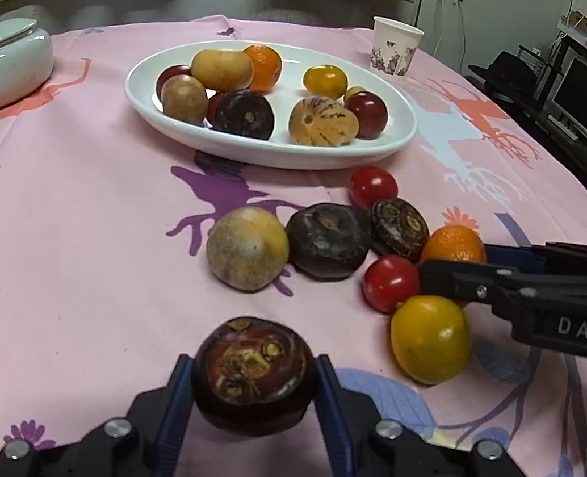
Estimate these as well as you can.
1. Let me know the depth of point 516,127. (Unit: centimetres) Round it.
It's roughly 43 centimetres from the lens.
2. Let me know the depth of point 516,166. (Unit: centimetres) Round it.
It's roughly 34 centimetres from the lens.
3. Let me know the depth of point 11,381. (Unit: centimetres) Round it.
It's roughly 11 centimetres from the lens.
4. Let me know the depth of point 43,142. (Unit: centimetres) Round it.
It's roughly 22 centimetres from the lens.
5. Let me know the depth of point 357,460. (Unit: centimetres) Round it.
It's roughly 7 centimetres from the lens.
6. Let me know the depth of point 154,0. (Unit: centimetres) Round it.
It's roughly 77 centimetres from the lens.
